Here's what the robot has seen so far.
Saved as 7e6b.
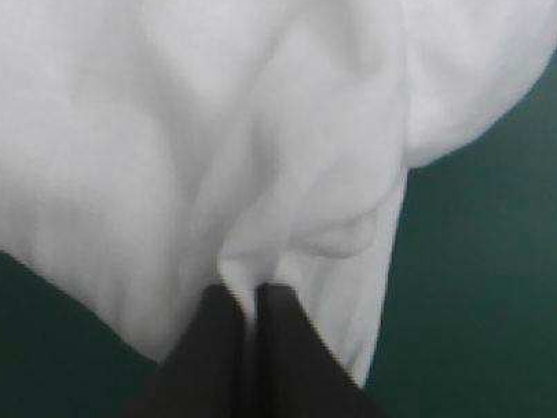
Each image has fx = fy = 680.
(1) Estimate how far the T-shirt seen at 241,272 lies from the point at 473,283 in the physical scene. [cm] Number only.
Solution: 8.1
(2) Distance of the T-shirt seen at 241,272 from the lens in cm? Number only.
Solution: 11.9
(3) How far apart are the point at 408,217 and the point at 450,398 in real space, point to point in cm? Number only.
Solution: 5.2
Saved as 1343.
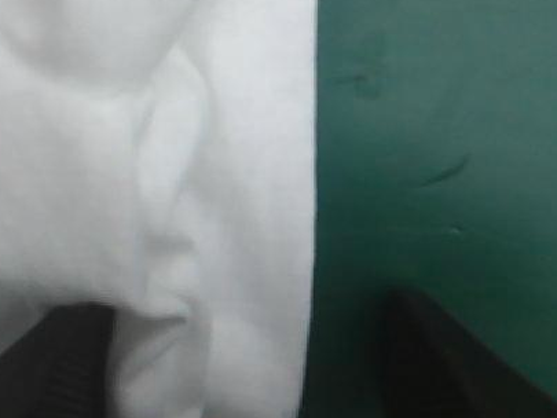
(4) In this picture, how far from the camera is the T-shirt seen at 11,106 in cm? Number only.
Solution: 9.8
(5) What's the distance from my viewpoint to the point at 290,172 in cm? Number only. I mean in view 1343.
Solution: 10.3
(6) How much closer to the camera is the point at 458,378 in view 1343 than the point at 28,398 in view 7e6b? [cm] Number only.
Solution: 10.7
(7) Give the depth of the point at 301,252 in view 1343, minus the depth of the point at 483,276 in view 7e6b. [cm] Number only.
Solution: -7.0
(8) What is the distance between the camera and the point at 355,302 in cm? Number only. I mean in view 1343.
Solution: 11.7
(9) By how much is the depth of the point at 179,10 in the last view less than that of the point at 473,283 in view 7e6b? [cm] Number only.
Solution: 8.2
